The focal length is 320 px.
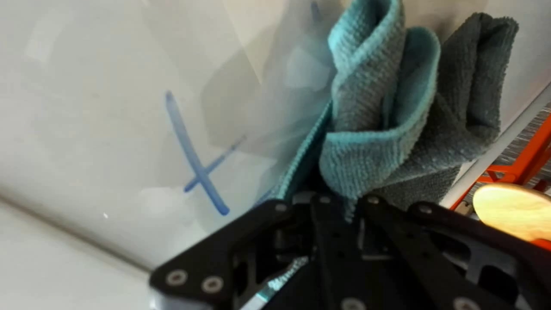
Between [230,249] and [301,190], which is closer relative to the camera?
[230,249]

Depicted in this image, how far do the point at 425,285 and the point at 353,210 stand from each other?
62 millimetres

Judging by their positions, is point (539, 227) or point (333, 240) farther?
point (539, 227)

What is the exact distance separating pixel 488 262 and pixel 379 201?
41mm

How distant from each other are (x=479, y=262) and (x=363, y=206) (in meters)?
0.042

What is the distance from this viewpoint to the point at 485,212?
1151 millimetres

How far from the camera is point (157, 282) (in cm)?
8.0

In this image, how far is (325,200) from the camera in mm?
129

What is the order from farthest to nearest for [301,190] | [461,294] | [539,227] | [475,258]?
[539,227] → [301,190] → [475,258] → [461,294]

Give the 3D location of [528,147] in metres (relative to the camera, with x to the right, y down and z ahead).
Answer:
(0.871, -0.025, 1.089)

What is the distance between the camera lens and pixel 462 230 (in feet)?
0.359

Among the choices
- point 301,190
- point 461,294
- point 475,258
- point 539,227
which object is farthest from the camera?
point 539,227

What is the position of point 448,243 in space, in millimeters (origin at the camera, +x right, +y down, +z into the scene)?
(62, 32, 113)

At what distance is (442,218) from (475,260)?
17 mm

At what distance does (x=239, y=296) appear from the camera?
0.305 feet

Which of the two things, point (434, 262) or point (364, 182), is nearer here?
point (434, 262)

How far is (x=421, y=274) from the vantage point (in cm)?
8.2

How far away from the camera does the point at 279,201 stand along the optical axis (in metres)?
0.122

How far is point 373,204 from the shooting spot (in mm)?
128

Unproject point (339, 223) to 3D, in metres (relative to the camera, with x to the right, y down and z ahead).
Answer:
(0.021, 0.023, 0.104)

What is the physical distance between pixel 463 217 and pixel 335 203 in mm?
47

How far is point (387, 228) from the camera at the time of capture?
4.10 inches

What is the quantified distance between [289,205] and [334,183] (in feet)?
0.081
